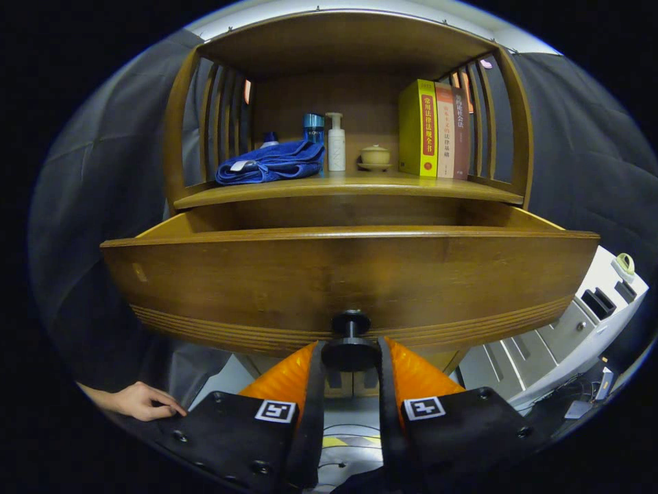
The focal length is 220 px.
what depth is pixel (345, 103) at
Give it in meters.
0.53 m
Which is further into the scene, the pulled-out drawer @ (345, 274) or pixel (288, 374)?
the pulled-out drawer @ (345, 274)
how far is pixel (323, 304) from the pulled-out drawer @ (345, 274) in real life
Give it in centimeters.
3 cm
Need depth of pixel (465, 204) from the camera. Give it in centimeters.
41 cm
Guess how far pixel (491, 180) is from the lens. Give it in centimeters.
34 cm
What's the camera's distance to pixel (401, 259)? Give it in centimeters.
15 cm
